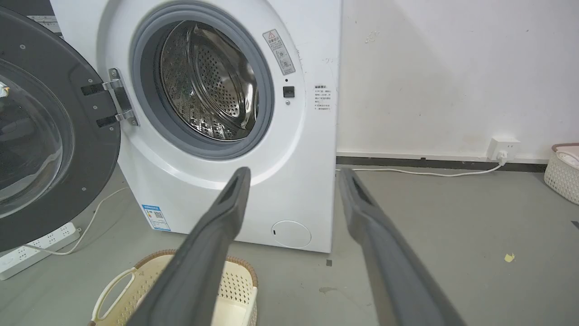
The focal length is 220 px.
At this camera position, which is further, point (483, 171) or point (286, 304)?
point (483, 171)

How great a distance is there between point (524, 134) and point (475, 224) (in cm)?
47.7

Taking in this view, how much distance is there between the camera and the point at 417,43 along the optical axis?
0.78 metres

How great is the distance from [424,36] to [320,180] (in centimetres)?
68.3

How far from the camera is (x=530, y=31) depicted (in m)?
0.69

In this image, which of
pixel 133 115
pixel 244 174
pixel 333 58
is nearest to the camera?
pixel 244 174

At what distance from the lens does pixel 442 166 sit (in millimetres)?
979

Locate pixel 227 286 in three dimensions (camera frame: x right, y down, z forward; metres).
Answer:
(-0.150, 0.308, 0.537)

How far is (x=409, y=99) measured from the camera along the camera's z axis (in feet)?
2.89

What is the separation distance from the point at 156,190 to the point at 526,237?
1.14 m

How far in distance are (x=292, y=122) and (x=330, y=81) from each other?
0.382ft

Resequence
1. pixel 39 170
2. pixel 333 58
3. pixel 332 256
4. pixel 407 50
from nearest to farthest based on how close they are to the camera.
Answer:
pixel 333 58, pixel 39 170, pixel 332 256, pixel 407 50

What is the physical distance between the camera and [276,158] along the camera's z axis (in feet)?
1.72

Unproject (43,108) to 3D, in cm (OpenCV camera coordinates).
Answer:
(-46.8, -9.8, 39.9)

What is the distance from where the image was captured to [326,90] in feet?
1.33

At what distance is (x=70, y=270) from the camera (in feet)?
2.21

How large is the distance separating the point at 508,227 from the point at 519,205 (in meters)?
0.15

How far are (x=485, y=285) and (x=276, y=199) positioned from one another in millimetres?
583

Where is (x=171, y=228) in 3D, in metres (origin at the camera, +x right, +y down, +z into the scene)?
(-0.391, 0.228, 0.732)

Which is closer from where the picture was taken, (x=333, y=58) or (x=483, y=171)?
(x=333, y=58)

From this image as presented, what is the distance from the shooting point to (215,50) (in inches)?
30.12

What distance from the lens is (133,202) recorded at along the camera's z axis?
3.116 ft
